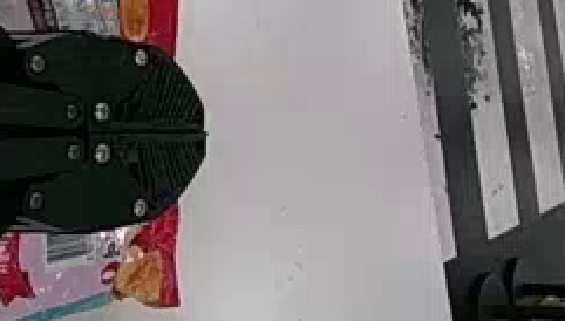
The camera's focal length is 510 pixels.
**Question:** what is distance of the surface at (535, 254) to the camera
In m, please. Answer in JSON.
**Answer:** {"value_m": 2.696}

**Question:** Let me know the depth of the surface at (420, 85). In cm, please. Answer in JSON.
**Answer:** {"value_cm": 200.2}

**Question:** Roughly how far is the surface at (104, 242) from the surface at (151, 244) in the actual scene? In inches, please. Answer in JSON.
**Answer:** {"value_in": 1.7}

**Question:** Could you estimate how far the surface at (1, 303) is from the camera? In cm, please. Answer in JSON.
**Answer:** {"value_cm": 22.0}

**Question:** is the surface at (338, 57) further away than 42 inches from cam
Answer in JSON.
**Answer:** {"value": false}

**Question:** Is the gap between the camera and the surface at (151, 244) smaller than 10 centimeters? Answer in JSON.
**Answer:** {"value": false}

